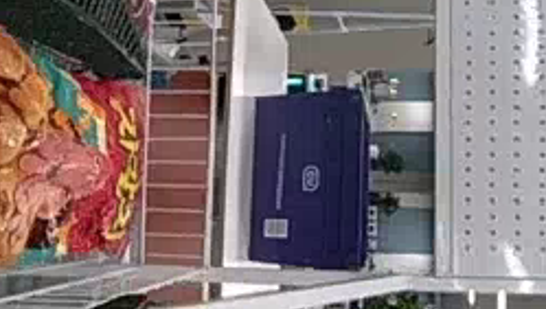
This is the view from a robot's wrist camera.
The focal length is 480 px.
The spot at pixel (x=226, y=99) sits 127.8cm from the camera.
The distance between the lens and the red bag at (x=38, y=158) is 31.7cm.
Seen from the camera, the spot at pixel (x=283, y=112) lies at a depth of 143.3cm.
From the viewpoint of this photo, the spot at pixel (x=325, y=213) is 133.9cm away.
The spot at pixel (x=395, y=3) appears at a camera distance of 222.5cm.
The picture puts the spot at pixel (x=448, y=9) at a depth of 51.3cm.
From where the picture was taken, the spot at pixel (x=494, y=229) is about 46.2cm away.
